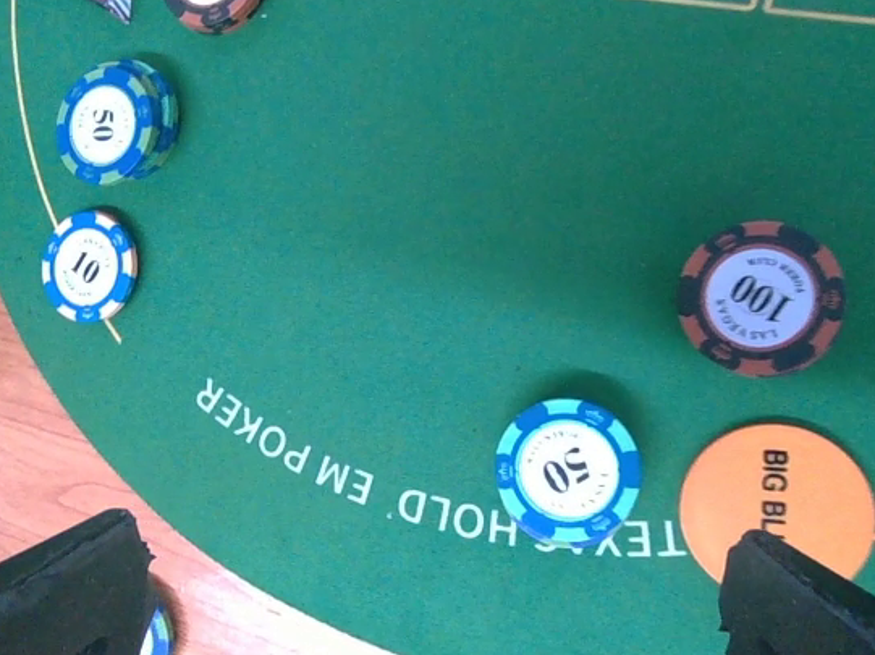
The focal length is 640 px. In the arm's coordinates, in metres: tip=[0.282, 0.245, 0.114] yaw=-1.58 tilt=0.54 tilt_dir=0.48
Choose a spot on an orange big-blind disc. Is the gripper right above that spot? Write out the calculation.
Orange big-blind disc: at (777, 503)
Spot straight below the gripper: (523, 460)
Error right in the picture ≈ 0.067 m
Error up in the picture ≈ -0.010 m
Picture right, in the arm's axes = (cos(yaw), sin(yaw)) = (cos(-1.58), sin(-1.58)) = (-0.009, -1.000)
Picture up, in the arm's axes = (-sin(yaw), cos(yaw)) = (1.000, -0.009)
Move = error right × picture right + error up × picture up = 0.067 × (-0.009, -1.000) + (-0.010) × (1.000, -0.009) = (-0.011, -0.067) m
Goal = tip + move = (0.282, 0.245) + (-0.011, -0.067) = (0.271, 0.178) m
Distance to move = √((-0.011)² + (-0.067)²) = 0.068 m
Lined up (within 0.02 m)? 0.068 ≥ 0.02, so no
